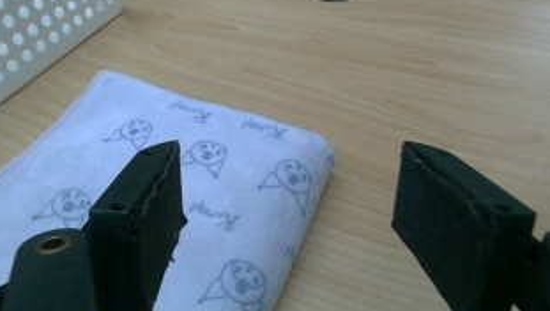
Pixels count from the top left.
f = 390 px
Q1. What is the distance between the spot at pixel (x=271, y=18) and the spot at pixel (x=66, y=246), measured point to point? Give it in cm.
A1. Estimated: 33.8 centimetres.

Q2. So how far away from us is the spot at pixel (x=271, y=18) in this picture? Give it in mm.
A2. That's 366 millimetres.

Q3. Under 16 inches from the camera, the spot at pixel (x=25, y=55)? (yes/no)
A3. yes

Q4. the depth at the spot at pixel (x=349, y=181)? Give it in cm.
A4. 23.5 centimetres or so.

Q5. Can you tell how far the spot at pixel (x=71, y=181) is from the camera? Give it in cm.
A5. 20.6 centimetres from the camera.

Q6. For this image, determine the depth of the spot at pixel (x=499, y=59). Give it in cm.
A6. Somewhere near 31.1 centimetres.

